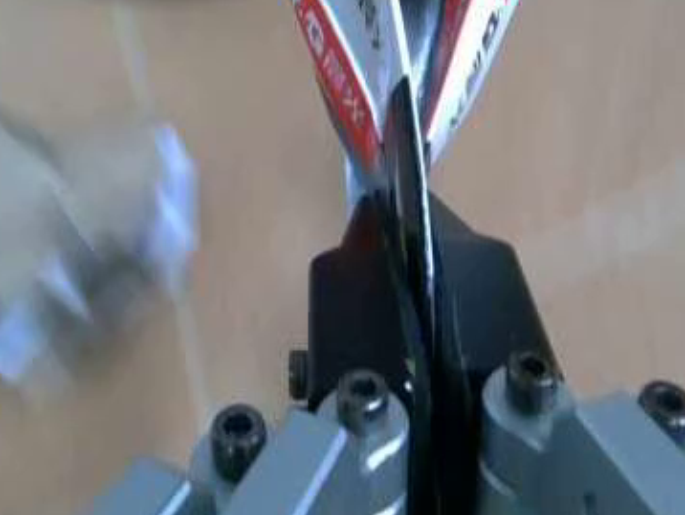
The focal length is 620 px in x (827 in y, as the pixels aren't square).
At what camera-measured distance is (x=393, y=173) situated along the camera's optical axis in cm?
12.1

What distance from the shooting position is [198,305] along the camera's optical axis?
29.5 cm

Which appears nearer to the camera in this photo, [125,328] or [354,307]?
[354,307]

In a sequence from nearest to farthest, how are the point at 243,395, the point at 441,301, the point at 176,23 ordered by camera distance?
the point at 441,301 < the point at 243,395 < the point at 176,23

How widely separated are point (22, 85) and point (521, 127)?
0.27 metres

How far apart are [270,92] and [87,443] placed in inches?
6.15

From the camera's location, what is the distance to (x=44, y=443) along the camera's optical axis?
283mm

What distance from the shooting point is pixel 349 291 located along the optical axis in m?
0.11

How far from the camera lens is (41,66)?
0.35 meters

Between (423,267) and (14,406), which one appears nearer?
(423,267)

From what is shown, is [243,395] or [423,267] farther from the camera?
[243,395]

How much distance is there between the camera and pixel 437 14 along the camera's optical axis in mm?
124

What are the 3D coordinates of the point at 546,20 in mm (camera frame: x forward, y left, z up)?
(323, -106, 93)

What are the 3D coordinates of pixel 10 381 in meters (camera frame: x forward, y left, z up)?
(0.293, 0.158, -0.044)

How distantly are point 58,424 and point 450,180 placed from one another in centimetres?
20.3

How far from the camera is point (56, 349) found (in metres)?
0.29

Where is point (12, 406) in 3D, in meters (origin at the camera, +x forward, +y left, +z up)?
(0.290, 0.155, -0.052)

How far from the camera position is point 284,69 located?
0.33 meters

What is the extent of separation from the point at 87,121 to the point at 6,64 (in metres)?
0.06

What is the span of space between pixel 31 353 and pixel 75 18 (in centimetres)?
15.3

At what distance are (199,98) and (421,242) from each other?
240mm

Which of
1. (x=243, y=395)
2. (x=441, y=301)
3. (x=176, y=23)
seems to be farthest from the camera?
(x=176, y=23)

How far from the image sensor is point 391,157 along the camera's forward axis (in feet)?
0.40
